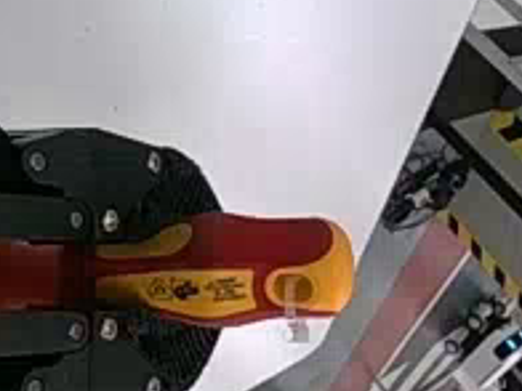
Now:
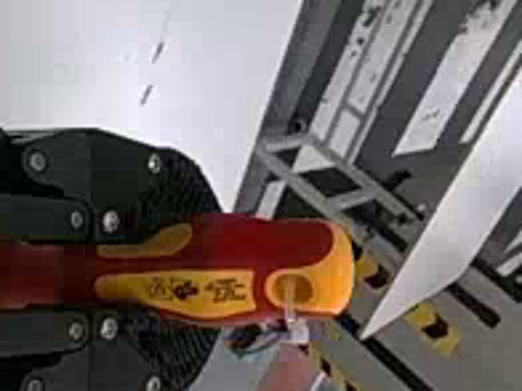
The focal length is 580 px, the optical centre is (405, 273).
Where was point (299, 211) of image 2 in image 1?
[471, 77]
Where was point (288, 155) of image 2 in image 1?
hidden
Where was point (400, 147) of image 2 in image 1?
out of view
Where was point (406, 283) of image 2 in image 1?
out of view
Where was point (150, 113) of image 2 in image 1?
out of view
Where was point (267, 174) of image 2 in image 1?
hidden
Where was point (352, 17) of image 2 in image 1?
out of view
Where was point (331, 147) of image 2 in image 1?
out of view
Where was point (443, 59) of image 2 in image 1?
out of view
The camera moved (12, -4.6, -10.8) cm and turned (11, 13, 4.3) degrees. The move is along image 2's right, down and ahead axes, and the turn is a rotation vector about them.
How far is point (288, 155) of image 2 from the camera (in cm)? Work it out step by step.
Same point in image 1: hidden, so can't triangulate
Depth ≈ 208.2 cm
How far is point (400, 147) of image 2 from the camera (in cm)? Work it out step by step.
Same point in image 1: out of view, so can't triangulate
Depth ≈ 275.6 cm
